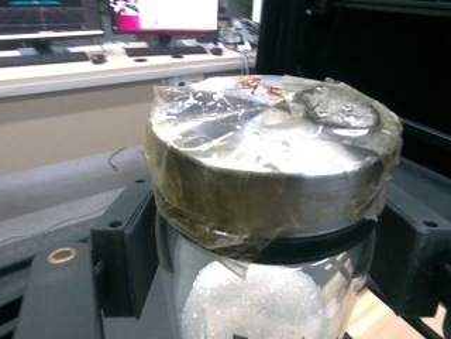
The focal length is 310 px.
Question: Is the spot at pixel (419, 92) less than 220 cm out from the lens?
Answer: yes

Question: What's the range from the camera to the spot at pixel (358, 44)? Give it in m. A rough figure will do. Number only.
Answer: 1.19

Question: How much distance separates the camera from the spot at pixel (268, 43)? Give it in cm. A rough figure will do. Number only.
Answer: 131

